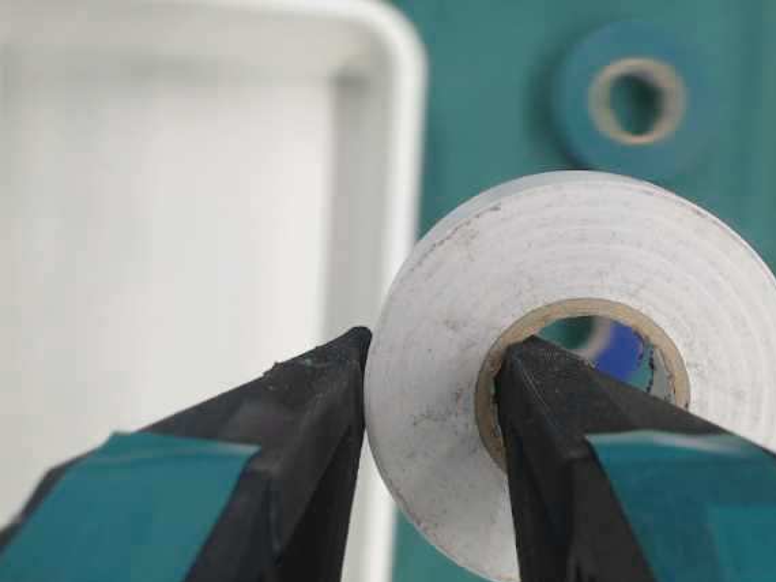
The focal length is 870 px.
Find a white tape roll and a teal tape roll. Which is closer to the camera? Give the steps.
White tape roll: pixel (678, 276), depth ≈ 12.9 cm
Teal tape roll: pixel (628, 51), depth ≈ 38.9 cm
Comparison: 12.9 < 38.9
Closer: white tape roll
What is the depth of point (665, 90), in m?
0.391
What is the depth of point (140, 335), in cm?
41.1
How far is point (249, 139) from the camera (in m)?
0.407
